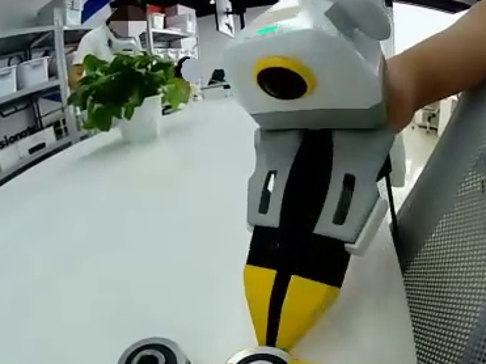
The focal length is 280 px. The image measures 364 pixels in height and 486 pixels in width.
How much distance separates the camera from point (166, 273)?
21.7 cm

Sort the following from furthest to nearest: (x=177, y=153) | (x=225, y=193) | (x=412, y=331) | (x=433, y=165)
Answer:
(x=177, y=153), (x=225, y=193), (x=433, y=165), (x=412, y=331)

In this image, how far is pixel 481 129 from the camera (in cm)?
16.4

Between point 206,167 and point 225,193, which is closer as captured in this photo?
point 225,193

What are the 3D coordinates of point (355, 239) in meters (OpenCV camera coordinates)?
(0.054, 0.026, 0.123)

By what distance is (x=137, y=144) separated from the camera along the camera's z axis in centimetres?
76.0

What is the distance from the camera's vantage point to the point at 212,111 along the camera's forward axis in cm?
120.4

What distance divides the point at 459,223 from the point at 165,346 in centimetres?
22.3

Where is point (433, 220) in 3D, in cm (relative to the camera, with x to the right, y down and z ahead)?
(16.4, 2.6, 19.8)

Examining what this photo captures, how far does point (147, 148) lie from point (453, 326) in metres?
0.70

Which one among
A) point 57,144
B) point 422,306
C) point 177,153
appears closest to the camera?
point 422,306

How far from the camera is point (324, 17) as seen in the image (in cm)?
10.0

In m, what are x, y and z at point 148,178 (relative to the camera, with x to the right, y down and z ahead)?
(-0.160, -0.010, 0.453)

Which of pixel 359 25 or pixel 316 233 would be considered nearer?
pixel 359 25

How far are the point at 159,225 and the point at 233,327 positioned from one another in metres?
0.17

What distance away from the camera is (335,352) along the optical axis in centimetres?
12.8

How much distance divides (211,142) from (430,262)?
52.9 cm

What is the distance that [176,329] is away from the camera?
16.0 cm

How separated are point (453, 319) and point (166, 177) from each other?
16.62 inches

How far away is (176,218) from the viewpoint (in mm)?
307

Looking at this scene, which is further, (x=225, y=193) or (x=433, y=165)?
(x=225, y=193)

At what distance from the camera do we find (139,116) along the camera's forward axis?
753 millimetres

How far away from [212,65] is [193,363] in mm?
5681
